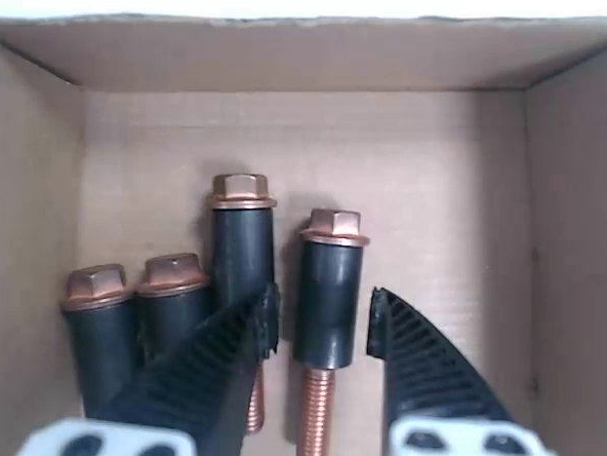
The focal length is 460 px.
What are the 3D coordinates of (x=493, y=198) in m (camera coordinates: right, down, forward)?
(0.066, -0.010, 0.159)

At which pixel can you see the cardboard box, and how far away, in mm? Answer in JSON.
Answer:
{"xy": [281, 49], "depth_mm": 121}

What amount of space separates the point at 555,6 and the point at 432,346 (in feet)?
0.275

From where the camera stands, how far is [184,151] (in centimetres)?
15.5

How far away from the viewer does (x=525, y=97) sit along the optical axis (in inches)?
6.27

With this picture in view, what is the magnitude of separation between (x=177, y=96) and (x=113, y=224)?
0.157 ft

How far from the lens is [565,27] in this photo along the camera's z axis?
0.363ft

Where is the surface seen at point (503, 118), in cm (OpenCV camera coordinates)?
(6.9, -3.8, 15.9)

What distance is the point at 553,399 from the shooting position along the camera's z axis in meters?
0.153

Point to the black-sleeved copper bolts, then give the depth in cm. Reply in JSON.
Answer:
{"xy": [242, 240], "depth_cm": 13.9}

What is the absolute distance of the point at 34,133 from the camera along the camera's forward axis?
0.433 feet

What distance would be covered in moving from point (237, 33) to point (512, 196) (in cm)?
10.7

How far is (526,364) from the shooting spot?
161mm

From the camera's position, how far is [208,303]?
5.72 inches

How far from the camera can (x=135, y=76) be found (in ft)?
0.460

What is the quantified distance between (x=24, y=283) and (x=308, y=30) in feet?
0.336
